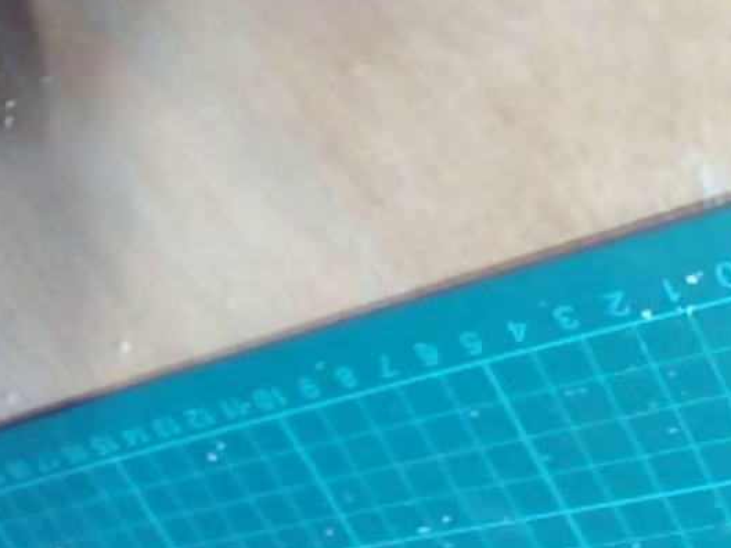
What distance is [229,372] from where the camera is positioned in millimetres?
345

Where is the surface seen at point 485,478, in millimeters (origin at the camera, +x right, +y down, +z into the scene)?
(37, 64, 342)

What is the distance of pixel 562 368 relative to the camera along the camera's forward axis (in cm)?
31.7

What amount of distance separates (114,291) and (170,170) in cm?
5.3

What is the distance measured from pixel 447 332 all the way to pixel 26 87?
150 millimetres

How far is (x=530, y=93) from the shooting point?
0.279 m

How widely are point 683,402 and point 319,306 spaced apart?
10.6cm

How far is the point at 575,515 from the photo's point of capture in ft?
1.118

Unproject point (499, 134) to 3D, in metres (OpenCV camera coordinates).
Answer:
(0.036, -0.038, 0.287)

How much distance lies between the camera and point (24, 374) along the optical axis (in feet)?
1.205

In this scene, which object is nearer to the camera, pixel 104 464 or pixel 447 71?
pixel 447 71

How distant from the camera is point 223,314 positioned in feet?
1.098

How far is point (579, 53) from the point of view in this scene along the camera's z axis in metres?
0.272

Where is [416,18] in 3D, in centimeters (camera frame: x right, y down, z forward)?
(1.4, -6.8, 27.5)

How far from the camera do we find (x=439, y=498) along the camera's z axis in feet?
1.148

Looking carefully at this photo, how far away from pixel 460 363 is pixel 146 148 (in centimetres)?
11.7

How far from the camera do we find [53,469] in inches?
15.18

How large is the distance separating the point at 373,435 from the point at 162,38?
0.145 m

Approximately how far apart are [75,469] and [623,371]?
20.0 centimetres
